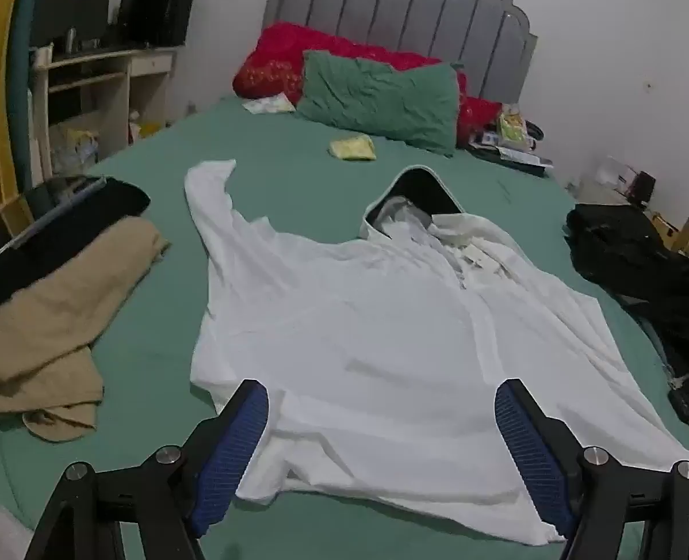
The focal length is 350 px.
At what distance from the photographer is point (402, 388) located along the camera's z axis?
1.044 ft

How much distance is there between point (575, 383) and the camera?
0.347m

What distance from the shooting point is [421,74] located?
3.638 ft

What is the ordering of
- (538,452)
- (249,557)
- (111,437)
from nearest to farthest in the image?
(538,452), (249,557), (111,437)

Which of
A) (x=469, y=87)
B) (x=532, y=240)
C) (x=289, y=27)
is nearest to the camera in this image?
(x=532, y=240)

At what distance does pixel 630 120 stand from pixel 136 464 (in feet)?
8.979

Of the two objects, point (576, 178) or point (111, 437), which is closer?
point (111, 437)

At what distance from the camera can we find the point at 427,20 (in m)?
1.432

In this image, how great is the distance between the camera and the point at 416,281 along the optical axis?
459 mm

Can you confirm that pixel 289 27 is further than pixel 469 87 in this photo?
No

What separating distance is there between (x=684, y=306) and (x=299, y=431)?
2.209 ft

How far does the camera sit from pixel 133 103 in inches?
60.63

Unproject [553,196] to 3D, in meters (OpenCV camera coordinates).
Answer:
(0.724, -0.298, 1.067)

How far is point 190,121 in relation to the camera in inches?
38.61

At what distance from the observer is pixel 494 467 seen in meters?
0.245

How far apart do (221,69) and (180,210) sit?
1600 millimetres

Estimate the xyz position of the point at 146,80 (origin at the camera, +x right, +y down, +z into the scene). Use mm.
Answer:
(-1090, -1057, 1477)

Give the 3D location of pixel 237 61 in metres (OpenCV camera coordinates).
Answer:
(-0.613, -1.188, 1.625)

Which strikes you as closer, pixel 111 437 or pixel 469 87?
pixel 111 437

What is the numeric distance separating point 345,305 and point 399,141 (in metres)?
0.935

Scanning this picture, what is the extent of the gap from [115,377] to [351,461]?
0.221 meters

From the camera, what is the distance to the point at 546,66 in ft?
5.025

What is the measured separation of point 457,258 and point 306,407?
0.350 metres
